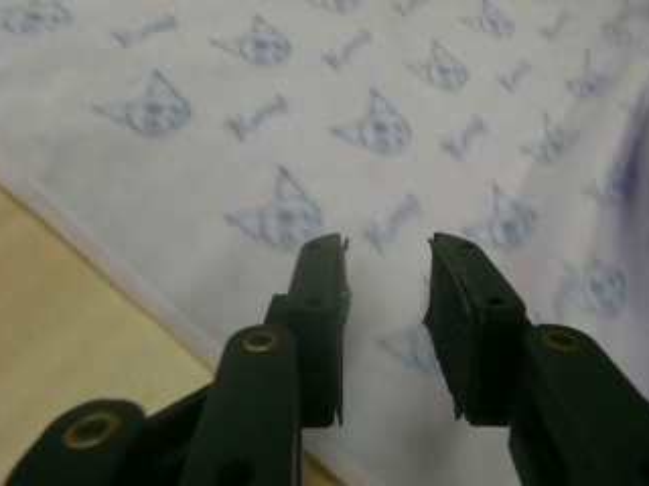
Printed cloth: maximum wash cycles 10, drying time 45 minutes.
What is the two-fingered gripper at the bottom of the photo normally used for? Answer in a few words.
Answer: Grasping and holding objects
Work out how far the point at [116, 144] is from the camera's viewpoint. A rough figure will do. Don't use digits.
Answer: fifteen centimetres
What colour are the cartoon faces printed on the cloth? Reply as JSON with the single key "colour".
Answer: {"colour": "blue"}
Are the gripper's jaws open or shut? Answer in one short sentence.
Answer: The gripper's jaws are open.
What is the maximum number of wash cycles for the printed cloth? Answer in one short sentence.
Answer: The printed cloth's maximum is 10 wash cycles.
